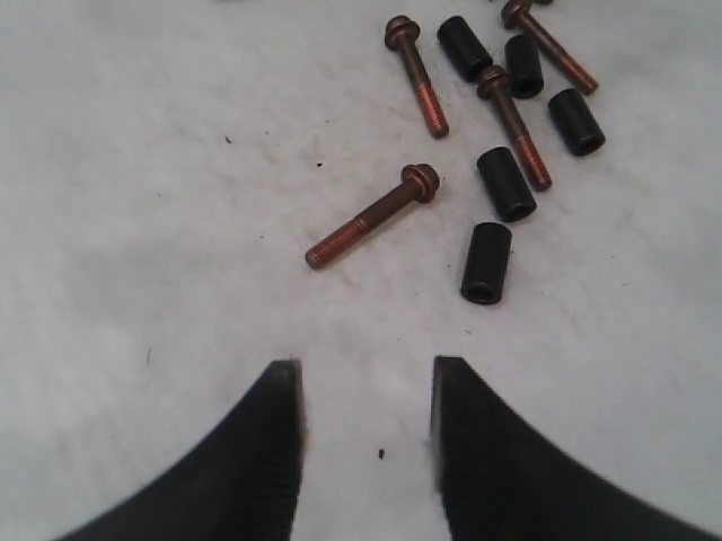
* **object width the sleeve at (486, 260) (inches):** 0.7
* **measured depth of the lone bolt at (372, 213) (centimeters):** 26.0
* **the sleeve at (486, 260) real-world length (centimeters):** 4.0
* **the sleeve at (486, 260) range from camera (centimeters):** 25.5
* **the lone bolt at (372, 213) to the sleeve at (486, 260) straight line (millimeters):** 57
